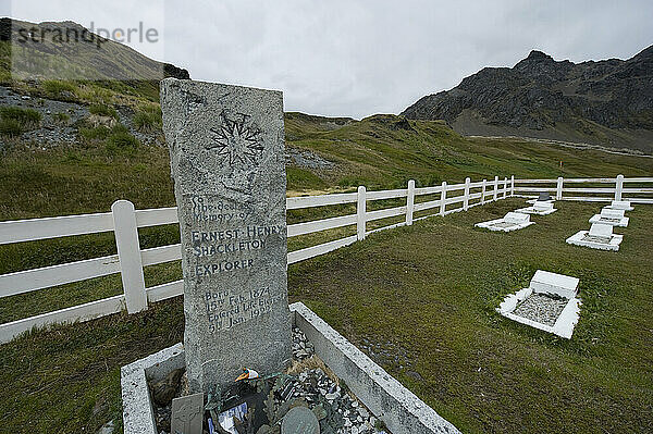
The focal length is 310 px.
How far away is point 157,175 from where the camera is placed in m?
11.2

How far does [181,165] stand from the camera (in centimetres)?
222

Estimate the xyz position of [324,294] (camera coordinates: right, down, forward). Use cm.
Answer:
(-2, 114, 452)

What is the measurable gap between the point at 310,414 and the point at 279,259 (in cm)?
123

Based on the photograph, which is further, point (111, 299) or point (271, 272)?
point (111, 299)

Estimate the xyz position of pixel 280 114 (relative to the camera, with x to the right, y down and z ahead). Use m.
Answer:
(-0.40, -0.89, 2.65)

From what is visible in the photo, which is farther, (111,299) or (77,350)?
(111,299)

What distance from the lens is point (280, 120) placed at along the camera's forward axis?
264cm

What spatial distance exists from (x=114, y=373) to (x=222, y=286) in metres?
1.34

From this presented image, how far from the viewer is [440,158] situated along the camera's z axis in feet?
165

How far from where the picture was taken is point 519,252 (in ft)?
22.0

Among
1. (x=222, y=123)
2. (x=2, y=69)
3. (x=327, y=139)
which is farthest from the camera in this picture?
(x=327, y=139)

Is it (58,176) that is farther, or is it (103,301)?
(58,176)

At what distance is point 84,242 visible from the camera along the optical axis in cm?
670

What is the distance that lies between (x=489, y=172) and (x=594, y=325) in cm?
4047

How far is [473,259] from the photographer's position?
20.4ft

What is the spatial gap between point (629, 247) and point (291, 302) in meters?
8.16

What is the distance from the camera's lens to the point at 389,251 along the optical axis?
6.58 meters

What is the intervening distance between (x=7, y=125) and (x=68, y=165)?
396cm

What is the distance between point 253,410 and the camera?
89.0 inches

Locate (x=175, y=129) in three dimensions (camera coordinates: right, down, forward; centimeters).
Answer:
(-109, -63, 221)

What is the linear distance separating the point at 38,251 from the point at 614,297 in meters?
10.1

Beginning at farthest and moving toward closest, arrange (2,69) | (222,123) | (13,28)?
(13,28), (2,69), (222,123)
